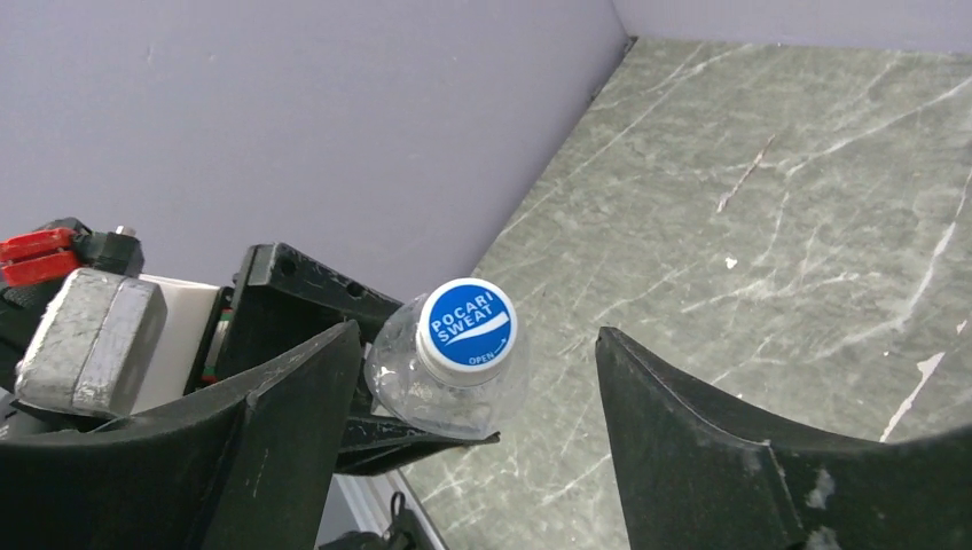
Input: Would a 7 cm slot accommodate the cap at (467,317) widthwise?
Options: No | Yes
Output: Yes
